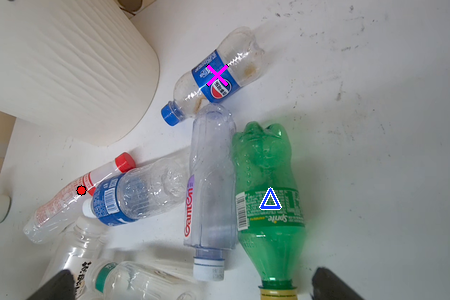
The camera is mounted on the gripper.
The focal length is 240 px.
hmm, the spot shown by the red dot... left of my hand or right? left
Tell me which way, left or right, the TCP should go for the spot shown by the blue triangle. right
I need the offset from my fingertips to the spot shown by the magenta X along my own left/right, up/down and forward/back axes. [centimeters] 3.2 right, 2.8 up, 24.0 forward
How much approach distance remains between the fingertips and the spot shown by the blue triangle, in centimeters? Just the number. 10.4
